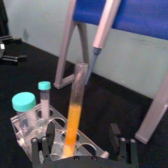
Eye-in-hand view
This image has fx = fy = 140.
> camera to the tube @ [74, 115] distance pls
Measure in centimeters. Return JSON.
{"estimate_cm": 21.0}
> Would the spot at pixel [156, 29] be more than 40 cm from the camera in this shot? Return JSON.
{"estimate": false}
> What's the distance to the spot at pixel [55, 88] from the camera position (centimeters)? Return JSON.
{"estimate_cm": 44.1}
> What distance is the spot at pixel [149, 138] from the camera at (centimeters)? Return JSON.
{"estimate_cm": 29.5}
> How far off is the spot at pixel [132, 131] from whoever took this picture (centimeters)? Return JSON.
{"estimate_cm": 32.3}
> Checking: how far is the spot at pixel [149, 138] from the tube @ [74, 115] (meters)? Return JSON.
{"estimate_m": 0.185}
